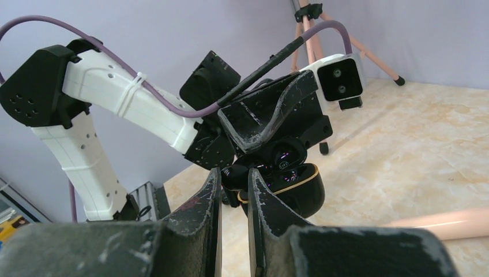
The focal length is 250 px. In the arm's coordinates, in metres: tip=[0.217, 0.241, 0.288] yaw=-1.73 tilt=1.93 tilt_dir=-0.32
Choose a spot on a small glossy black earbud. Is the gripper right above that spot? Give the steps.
Small glossy black earbud: at (234, 172)
Where the gripper would land: (238, 174)
Offset right in the picture: about -0.002 m
Offset up in the picture: about 0.003 m
Picture right, in the arm's axes = (cos(yaw), sin(yaw)) = (cos(-1.73), sin(-1.73)) = (-0.159, -0.987)
Picture up, in the arm's axes = (-sin(yaw), cos(yaw)) = (0.987, -0.159)
Move = offset right * picture right + offset up * picture up = -0.002 * (-0.159, -0.987) + 0.003 * (0.987, -0.159) = (0.003, 0.001) m
Target = tip + move = (0.217, 0.241) + (0.003, 0.001) = (0.220, 0.242) m
Length of the move = sqrt(0.003^2 + 0.001^2) = 0.003 m
Lined up (within 0.02 m)? 0.003 < 0.02, so yes
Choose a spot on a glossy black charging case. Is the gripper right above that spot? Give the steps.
Glossy black charging case: at (300, 193)
Where the gripper would land: (238, 174)
Offset right in the picture: about 0.030 m
Offset up in the picture: about -0.002 m
Picture right, in the arm's axes = (cos(yaw), sin(yaw)) = (cos(-1.73), sin(-1.73)) = (-0.159, -0.987)
Picture up, in the arm's axes = (-sin(yaw), cos(yaw)) = (0.987, -0.159)
Move = offset right * picture right + offset up * picture up = 0.030 * (-0.159, -0.987) + (-0.002) * (0.987, -0.159) = (-0.007, -0.029) m
Target = tip + move = (0.217, 0.241) + (-0.007, -0.029) = (0.210, 0.212) m
Length of the move = sqrt((-0.007)^2 + (-0.029)^2) = 0.030 m
Lined up (within 0.02 m)? 0.030 >= 0.02, so no
